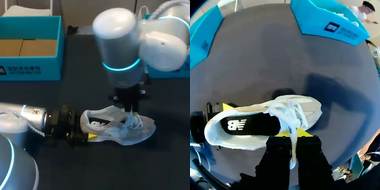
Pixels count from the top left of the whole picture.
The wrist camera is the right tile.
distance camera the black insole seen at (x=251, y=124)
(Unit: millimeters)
Around 183 millimeters.
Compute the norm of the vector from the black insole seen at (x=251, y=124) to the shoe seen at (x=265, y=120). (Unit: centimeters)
Straight line: 3.9 centimeters.
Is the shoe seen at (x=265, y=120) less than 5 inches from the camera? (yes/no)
No
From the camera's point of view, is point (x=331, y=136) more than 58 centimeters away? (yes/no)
No
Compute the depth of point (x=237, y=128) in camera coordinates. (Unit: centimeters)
Maybe 17.6 centimeters.
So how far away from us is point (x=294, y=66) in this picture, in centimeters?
Roughly 24.5 centimeters.
